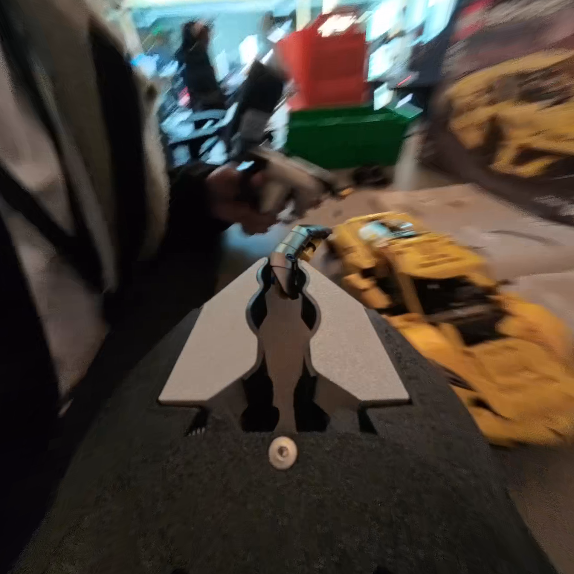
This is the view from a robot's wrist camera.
Q1. From this vantage point, how far off is the spot at (239, 76)?
A1. Around 3.324 m.

Q2. Give me the range from the camera to the spot at (91, 120).
A2. Around 0.195 m.

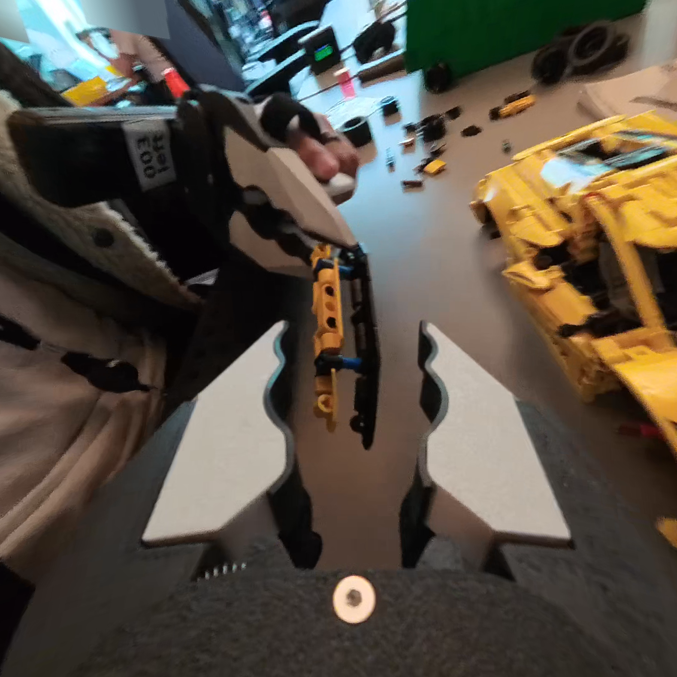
Q3. From this vantage point, how far off is the spot at (430, 287)?
A3. Around 0.259 m.

Q4. Give me the range from the camera to the spot at (406, 62).
A4. Around 0.488 m.

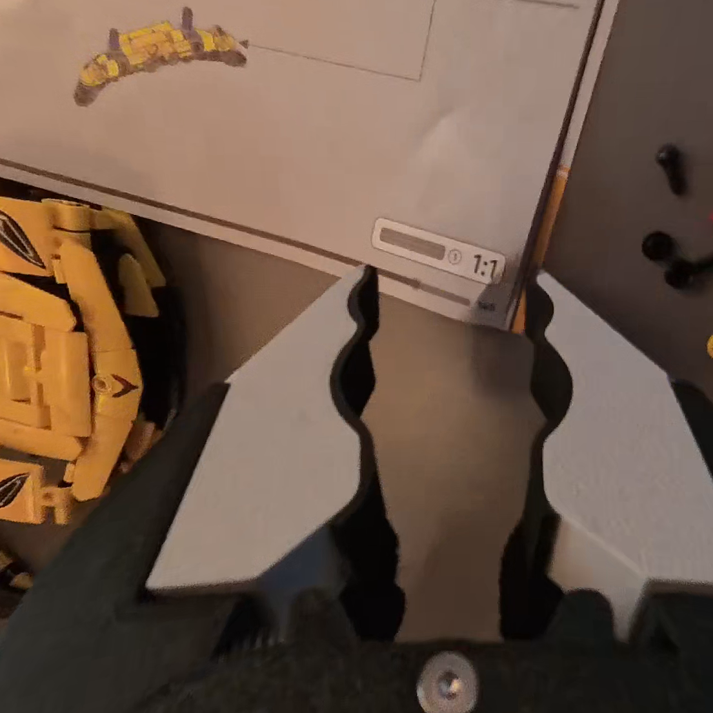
Q5. From this vantage point, how far off is the spot at (22, 357)?
A5. Around 0.210 m.

Q6. Give me the range from the camera to the spot at (343, 130).
A6. Around 0.164 m.

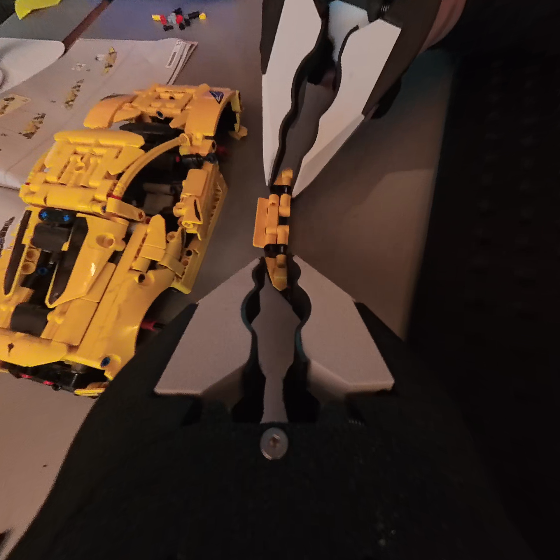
Q7. From this vantage point, how far off is the spot at (471, 169)?
A7. Around 0.170 m.

Q8. Give me the range from the camera to the spot at (28, 302).
A8. Around 0.141 m.

